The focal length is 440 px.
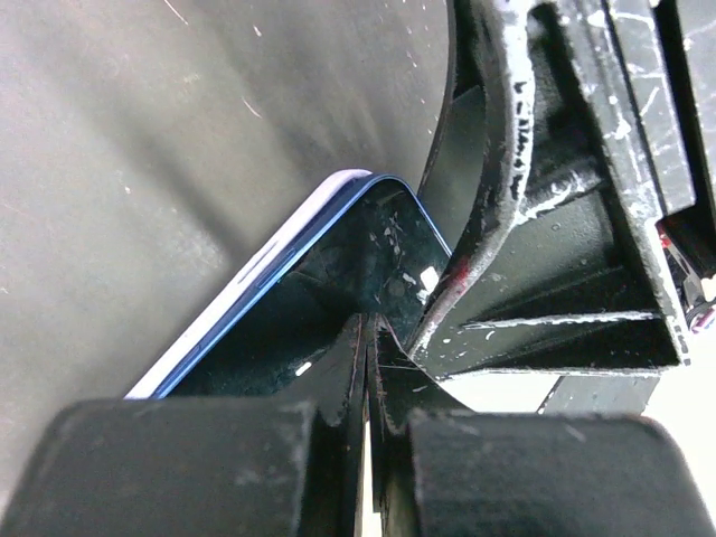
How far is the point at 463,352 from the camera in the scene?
0.426 feet

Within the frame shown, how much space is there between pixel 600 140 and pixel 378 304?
0.342 feet

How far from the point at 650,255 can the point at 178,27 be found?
0.439 ft

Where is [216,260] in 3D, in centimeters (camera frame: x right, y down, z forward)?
(-4.8, -0.3, 14.2)

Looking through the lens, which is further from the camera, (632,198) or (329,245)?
(329,245)

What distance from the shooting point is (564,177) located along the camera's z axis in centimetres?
7.9

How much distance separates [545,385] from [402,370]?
8.32 inches

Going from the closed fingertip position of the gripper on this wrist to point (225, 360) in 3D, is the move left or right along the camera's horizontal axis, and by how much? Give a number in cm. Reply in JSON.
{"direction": "left", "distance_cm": 4.5}

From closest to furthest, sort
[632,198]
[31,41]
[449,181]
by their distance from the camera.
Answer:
1. [632,198]
2. [31,41]
3. [449,181]

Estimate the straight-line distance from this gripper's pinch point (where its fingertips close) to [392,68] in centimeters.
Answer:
10.0

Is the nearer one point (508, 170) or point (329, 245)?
point (508, 170)

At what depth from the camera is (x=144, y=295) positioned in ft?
0.429

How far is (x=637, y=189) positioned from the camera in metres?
0.072

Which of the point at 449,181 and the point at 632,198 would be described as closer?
the point at 632,198

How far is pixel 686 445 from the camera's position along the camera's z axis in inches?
17.02

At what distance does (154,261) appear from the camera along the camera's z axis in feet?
0.430

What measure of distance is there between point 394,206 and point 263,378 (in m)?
0.075

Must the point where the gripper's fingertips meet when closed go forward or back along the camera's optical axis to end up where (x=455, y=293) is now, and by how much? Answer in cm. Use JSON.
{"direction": "back", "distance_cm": 4.2}

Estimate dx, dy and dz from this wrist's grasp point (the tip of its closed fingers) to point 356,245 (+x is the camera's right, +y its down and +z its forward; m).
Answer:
(-0.004, -0.027, 0.003)

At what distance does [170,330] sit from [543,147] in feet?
0.385

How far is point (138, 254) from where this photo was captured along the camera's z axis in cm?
12.8

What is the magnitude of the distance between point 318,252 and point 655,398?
36.2cm

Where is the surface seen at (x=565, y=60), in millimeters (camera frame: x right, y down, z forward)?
(29, -30, 62)

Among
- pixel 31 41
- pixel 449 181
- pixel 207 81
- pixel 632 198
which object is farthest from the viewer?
pixel 449 181

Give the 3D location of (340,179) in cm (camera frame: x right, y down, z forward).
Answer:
(-0.8, -3.3, 16.1)

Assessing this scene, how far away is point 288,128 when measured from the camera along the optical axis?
149 mm

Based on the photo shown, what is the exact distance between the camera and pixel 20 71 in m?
0.107
